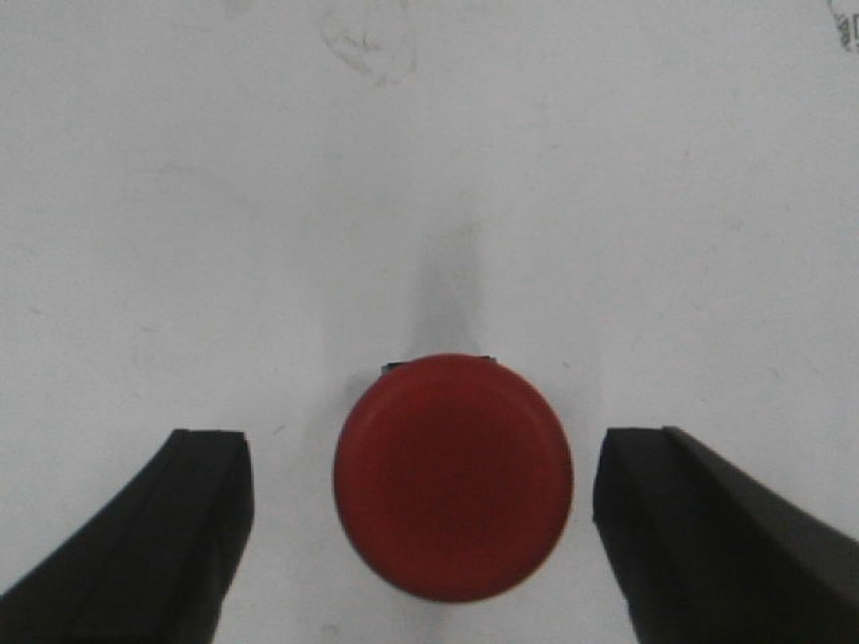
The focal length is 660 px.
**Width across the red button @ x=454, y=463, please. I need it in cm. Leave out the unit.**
4.1

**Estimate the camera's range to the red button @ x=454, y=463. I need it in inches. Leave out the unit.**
4.4

